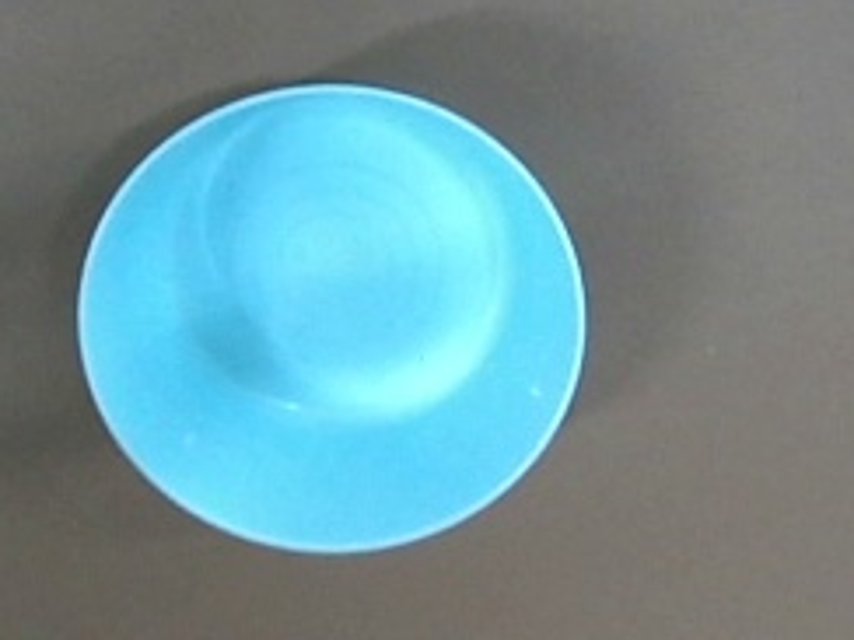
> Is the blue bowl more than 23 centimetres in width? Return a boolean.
false
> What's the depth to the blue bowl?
37.3 centimetres
